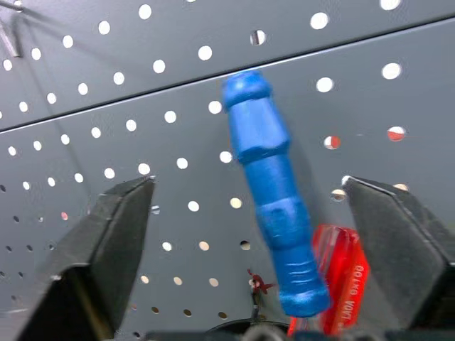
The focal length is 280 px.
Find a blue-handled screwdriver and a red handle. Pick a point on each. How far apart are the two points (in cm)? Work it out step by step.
Blue-handled screwdriver: at (274, 192), depth ≈ 10.9 cm
Red handle: at (338, 278), depth ≈ 12.1 cm
Difference in the image plane ≈ 4.9 cm
Depth difference = 12.1 − 10.9 = 1.2 cm
Straight-line distance = √(difference in the image plane² + depth difference²) = √(4.9² + 1.2²) = 5.0 cm
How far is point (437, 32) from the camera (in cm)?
11.2
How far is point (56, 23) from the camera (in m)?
0.167
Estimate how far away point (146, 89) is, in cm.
15.9
